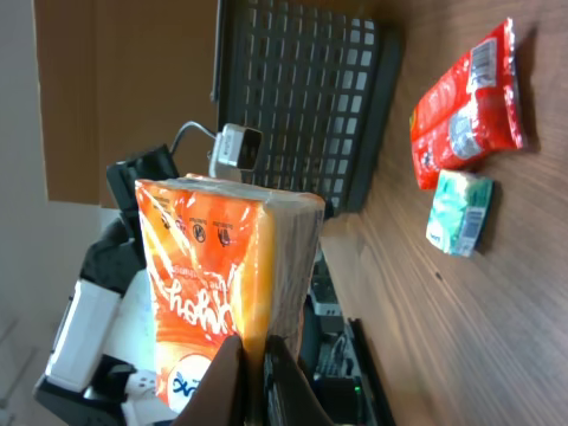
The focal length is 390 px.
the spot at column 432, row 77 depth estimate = 49 cm
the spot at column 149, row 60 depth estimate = 86 cm
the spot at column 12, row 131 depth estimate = 278 cm
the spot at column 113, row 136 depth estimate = 91 cm
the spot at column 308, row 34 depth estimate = 57 cm
